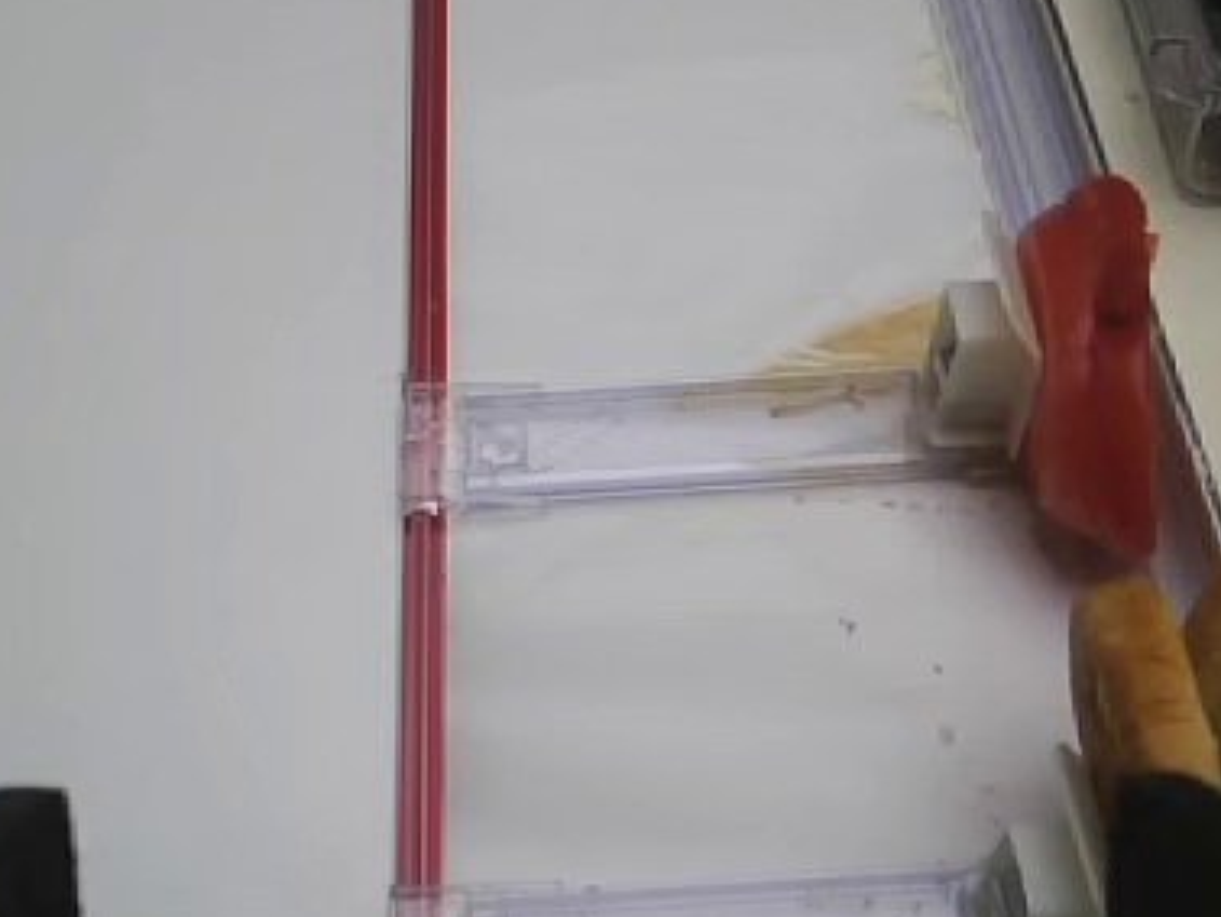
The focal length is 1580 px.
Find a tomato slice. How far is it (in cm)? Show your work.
Location: (1086, 257)
Opposite edges: (1083, 186), (1090, 536)
Span in the image = √((1090 - 1083)² + (536 - 186)²) = 350 px
Real span ≈ 8.0 cm
Depth = focal length · real span / span in the image = 1580 · 8.0 / 350 = 36.1 cm
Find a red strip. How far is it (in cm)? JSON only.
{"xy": [425, 552], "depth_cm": 39.1}
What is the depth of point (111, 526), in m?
0.399
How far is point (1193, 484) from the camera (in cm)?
38.2
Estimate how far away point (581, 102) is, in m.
0.477
